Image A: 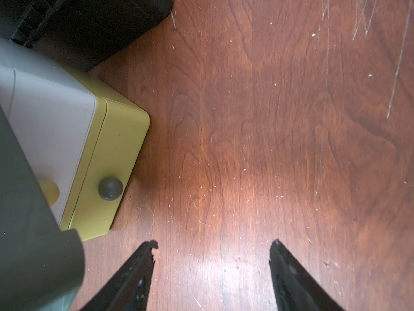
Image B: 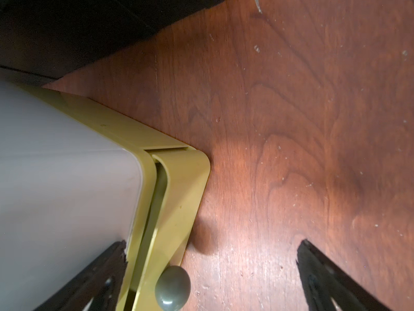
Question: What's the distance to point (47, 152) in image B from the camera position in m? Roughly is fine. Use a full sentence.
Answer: Point (47, 152) in image B lies at roughly 0.08 m from the camera.

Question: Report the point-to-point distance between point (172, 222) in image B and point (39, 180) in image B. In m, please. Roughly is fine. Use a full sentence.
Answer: The distance from point (172, 222) in image B to point (39, 180) in image B is 0.08 m.

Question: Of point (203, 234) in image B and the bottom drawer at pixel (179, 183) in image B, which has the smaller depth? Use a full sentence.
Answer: Out of point (203, 234) in image B and the bottom drawer at pixel (179, 183) in image B, closest to the camera is the bottom drawer at pixel (179, 183) in image B.

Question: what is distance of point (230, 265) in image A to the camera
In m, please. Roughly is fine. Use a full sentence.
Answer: Point (230, 265) in image A has a depth from the camera of 0.17 m.

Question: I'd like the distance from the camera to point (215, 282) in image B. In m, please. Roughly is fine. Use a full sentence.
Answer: The distance from the camera to point (215, 282) in image B is 0.17 m.

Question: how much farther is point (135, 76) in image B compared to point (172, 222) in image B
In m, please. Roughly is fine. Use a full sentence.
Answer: The front-to-back separation from point (172, 222) in image B back to point (135, 76) in image B is 0.07 m.

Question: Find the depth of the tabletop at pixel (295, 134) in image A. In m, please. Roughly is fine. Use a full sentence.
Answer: Measured from the camera, the tabletop at pixel (295, 134) in image A is 0.15 m away.

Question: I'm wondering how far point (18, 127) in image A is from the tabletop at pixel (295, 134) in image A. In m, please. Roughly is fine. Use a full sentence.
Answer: The actual distance between the tabletop at pixel (295, 134) in image A and point (18, 127) in image A is close to 0.24 m.

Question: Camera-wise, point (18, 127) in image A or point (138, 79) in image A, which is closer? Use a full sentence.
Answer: Comparing how far point (18, 127) in image A and point (138, 79) in image A are from the camera, the nearer is point (18, 127) in image A.

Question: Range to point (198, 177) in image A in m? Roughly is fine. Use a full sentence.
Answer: The camera depth at point (198, 177) in image A is 0.20 m.

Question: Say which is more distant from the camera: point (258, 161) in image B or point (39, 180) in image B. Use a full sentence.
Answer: Of point (258, 161) in image B and point (39, 180) in image B, the one with the larger depth is point (258, 161) in image B.

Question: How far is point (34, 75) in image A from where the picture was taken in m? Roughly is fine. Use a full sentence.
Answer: Point (34, 75) in image A appears at a camera distance of 0.16 m.

